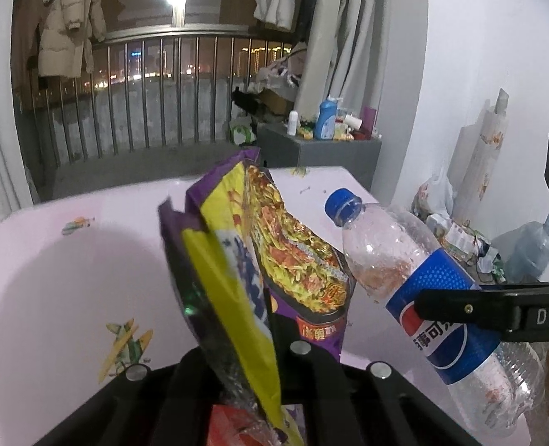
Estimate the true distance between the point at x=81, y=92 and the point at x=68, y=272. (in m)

~2.26 metres.

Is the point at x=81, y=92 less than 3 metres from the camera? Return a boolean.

True

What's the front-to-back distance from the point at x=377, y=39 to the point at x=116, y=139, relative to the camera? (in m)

~0.81 metres.

